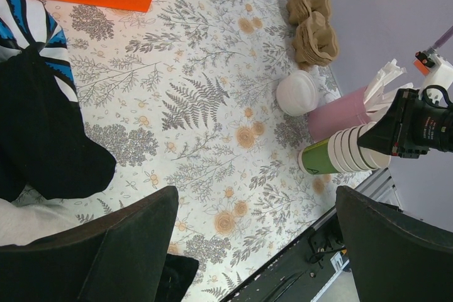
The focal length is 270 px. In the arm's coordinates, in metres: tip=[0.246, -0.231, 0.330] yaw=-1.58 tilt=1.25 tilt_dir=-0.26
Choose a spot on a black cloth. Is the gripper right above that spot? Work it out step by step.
Black cloth: at (48, 157)
Going straight down, the gripper lands at: (131, 216)
Error right in the image ≈ -0.108 m
Error up in the image ≈ 0.053 m
Image right, in the arm's axes = (cos(yaw), sin(yaw)) = (cos(-1.58), sin(-1.58)) = (-0.009, -1.000)
Image up, in the arm's axes = (-sin(yaw), cos(yaw)) = (1.000, -0.009)
Move = error right × image right + error up × image up = -0.108 × (-0.009, -1.000) + 0.053 × (1.000, -0.009) = (0.054, 0.108) m
Goal = tip + move = (0.246, -0.231) + (0.054, 0.108) = (0.300, -0.123) m
Length of the move = √(0.054² + 0.108²) = 0.121 m
Lined up (within 0.02 m)? 0.121 ≥ 0.02, so no
